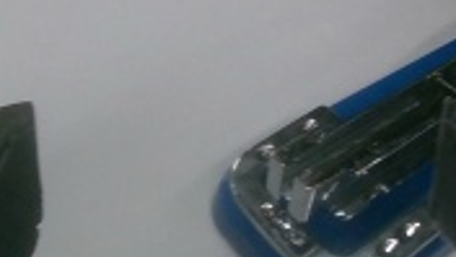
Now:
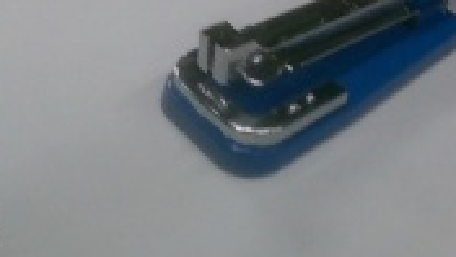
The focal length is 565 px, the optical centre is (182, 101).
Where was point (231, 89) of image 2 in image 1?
[312, 223]
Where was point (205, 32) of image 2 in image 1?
[280, 150]
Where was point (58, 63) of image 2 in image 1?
[83, 148]
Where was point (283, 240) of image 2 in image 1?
out of view
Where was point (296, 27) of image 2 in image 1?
[393, 129]
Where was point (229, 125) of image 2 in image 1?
out of view
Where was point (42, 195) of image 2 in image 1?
out of view
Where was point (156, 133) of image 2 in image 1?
out of view
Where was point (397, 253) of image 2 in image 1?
out of view
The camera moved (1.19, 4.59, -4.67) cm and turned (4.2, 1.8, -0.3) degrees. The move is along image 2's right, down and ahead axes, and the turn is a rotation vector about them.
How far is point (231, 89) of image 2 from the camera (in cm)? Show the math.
Match in image 1: (312, 223)
Lens distortion: small
Without the rotation = (312, 223) rotated by (-4.2, -1.8, 0.3) degrees = (295, 267)
Disparity in y = 267 - 89 = 178 px
Pixels from centre = 267 - 101 = 166 px
Depth = (focal length * move down - pixels from centre * move ahead) / disparity = (565 * 4.59 - 166 * (-4.67)) / 178 = (2593.35 - (-775.22)) / 178 = 3368.57 / 178 = 18.9 cm
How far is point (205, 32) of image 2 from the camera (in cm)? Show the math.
Match in image 1: (280, 150)
Lens distortion: small
Without the rotation = (280, 150) rotated by (-4.2, -1.8, 0.3) degrees = (262, 192)
Disparity in y = 192 - 32 = 160 px
Pixels from centre = 192 - 101 = 91 px
Depth = (focal length * move down - pixels from centre * move ahead) / disparity = (565 * 4.59 - 91 * (-4.67)) / 160 = (2593.35 - (-424.97)) / 160 = 3018.32 / 160 = 18.9 cm
